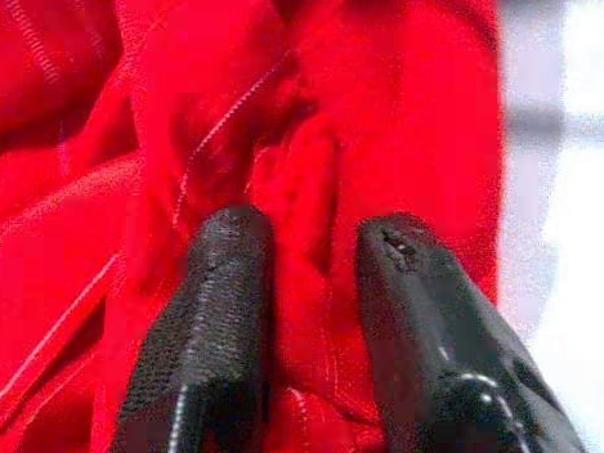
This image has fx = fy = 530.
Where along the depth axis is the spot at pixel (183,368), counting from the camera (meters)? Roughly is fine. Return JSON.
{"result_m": 0.06}
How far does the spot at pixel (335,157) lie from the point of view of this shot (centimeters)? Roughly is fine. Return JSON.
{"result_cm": 11}
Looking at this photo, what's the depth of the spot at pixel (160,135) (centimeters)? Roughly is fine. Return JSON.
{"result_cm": 10}
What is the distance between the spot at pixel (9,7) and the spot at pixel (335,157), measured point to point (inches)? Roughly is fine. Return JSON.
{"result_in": 3}
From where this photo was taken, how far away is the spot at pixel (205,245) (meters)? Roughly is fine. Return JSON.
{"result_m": 0.08}
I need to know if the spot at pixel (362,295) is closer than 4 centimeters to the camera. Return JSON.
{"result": false}
